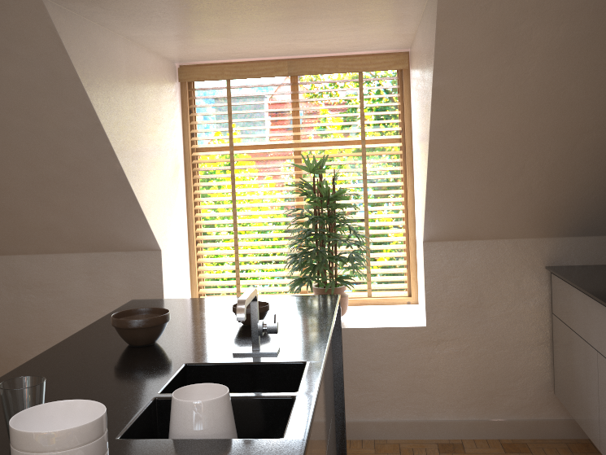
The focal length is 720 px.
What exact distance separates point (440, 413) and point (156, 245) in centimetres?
181

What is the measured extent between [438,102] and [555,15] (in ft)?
1.94

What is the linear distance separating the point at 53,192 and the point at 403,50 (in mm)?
2214

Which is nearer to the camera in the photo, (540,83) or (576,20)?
(576,20)

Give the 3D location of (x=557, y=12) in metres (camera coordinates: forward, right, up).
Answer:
(2.63, 0.94, 0.79)

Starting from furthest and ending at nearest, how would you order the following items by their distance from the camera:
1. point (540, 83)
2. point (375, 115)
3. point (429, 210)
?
1. point (375, 115)
2. point (429, 210)
3. point (540, 83)

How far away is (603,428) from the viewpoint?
3.06m

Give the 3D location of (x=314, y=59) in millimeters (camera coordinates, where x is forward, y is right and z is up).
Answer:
(4392, 70, 1031)

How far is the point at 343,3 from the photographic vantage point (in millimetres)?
2979

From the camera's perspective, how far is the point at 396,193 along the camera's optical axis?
444 cm

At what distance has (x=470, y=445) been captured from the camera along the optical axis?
12.8 ft

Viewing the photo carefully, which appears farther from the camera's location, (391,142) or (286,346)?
(391,142)

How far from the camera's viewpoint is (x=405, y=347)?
13.0 ft

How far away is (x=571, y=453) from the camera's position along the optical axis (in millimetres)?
3735

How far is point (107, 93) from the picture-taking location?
328 cm

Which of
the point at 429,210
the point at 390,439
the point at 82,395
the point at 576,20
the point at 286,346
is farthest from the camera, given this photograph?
the point at 390,439

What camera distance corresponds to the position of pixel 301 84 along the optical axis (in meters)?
4.43

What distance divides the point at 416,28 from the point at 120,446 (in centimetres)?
270

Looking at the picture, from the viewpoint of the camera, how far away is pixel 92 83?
3.09m

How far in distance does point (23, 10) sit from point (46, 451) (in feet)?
6.25

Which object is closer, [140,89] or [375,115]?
[140,89]

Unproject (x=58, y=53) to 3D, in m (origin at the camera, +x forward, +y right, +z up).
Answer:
(2.85, -0.98, 0.70)

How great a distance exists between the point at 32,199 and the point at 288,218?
1.57 meters
